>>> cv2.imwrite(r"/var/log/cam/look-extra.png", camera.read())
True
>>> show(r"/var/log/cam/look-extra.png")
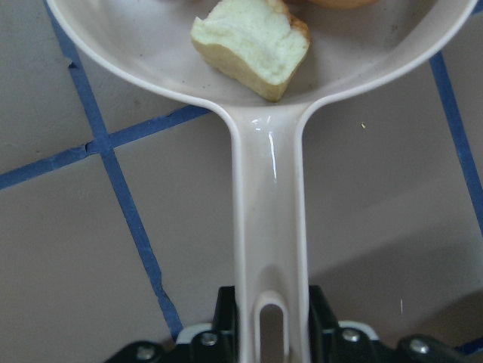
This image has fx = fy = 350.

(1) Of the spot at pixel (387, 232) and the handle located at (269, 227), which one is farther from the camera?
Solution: The spot at pixel (387, 232), it's more distant.
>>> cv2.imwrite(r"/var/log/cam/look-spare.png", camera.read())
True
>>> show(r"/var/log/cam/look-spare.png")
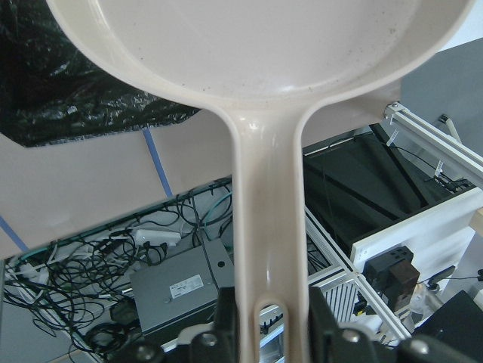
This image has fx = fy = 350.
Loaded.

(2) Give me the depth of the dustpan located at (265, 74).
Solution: About 22.0 cm from the camera.
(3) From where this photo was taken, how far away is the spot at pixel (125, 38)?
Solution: Looks like 20.3 cm.
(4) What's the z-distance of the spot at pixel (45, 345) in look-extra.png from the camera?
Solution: Depth: 26.3 cm.
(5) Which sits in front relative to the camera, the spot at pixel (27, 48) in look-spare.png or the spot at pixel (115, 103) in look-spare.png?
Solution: The spot at pixel (27, 48) in look-spare.png, I think.
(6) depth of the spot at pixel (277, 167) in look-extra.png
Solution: Maybe 16.2 cm.
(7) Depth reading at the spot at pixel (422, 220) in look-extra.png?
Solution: Roughly 26.3 cm.
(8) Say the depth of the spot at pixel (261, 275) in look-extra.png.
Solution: Close to 15.5 cm.
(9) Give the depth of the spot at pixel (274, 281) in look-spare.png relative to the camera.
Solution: About 15.5 cm from the camera.
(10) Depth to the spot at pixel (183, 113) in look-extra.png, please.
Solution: That's 25.9 cm.
